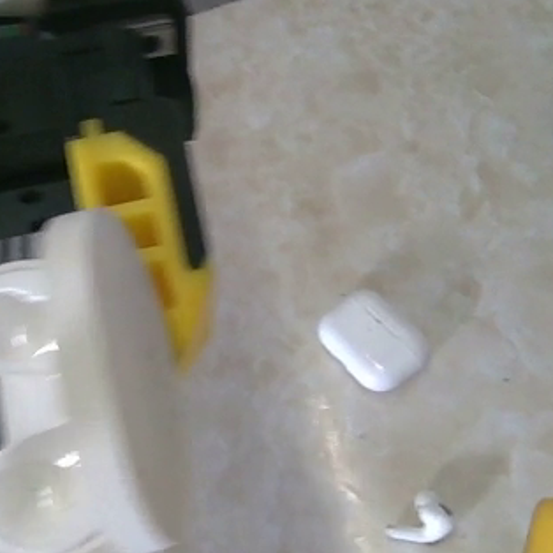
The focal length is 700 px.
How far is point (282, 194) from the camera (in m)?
0.492
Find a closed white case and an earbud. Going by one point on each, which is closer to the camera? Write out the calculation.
Closed white case: at (372, 339), depth ~ 38.5 cm
Earbud: at (425, 518), depth ~ 33.3 cm
Depths: 33.3 < 38.5
Closer to the camera: earbud
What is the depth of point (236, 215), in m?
0.492
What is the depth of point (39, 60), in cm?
15.9
